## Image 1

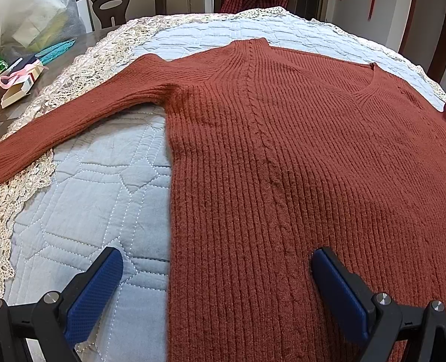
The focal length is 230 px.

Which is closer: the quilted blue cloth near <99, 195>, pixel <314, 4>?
quilted blue cloth near <99, 195>
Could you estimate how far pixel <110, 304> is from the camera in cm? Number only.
9.2
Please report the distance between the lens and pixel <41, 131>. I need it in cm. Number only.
16.6
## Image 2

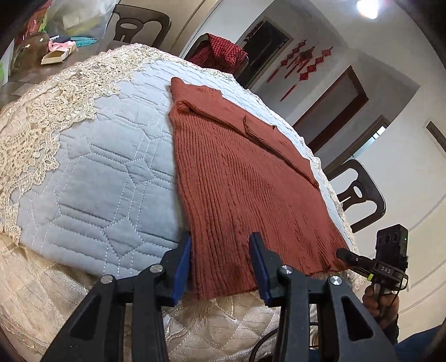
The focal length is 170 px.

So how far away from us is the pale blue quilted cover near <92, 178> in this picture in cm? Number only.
10.2
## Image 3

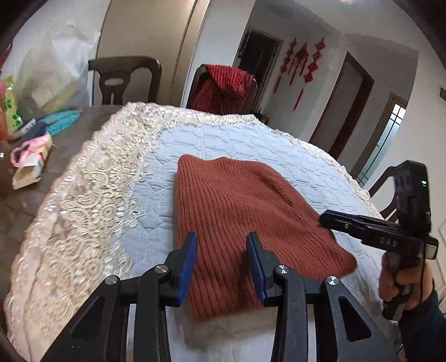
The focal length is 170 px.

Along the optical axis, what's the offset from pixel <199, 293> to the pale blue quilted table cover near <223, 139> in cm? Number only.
26.0
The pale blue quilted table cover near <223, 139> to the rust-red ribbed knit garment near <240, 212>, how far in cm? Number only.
25.5
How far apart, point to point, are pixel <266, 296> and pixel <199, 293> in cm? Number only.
6.1
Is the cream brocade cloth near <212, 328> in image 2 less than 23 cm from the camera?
Yes.
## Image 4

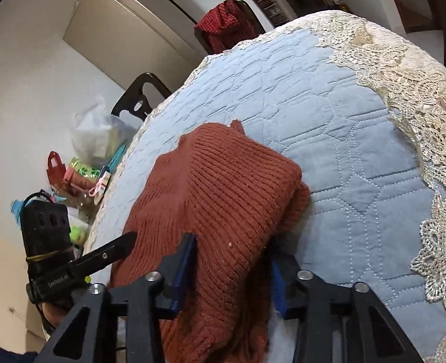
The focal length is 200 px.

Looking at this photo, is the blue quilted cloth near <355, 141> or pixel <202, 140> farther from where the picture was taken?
pixel <202, 140>
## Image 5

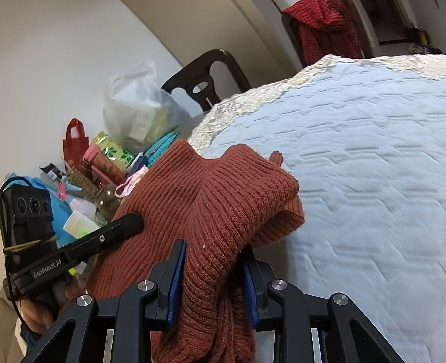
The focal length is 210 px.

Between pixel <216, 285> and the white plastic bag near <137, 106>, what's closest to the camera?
pixel <216, 285>
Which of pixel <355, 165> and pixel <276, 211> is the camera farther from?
pixel <355, 165>
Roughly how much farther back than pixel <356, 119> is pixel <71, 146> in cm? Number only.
43.4
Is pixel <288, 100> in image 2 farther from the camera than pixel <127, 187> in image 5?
Yes.
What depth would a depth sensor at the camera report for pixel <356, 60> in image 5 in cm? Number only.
32.1
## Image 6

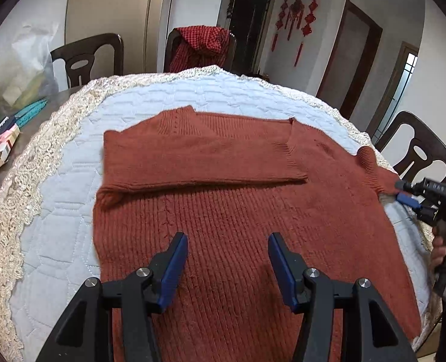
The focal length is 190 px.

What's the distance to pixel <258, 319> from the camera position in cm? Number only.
9.6
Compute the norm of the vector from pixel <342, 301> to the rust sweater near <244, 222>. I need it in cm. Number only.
10.3
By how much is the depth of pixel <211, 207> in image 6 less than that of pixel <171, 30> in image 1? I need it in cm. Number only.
20.8
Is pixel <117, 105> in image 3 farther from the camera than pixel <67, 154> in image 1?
Yes.
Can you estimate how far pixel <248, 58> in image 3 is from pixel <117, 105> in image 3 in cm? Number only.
329.0
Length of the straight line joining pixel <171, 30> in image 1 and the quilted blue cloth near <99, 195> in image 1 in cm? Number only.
37.9
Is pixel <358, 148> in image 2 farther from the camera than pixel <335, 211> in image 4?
Yes.
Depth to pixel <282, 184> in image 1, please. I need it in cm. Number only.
12.9
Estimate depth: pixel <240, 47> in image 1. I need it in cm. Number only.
25.9
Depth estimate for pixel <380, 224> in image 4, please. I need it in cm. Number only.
8.0
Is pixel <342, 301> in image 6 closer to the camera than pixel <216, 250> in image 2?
Yes.
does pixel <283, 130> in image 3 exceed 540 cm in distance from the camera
No.
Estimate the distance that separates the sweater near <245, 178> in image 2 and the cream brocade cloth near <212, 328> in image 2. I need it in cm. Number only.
16.0
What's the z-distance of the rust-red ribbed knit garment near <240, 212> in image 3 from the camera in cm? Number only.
14.8
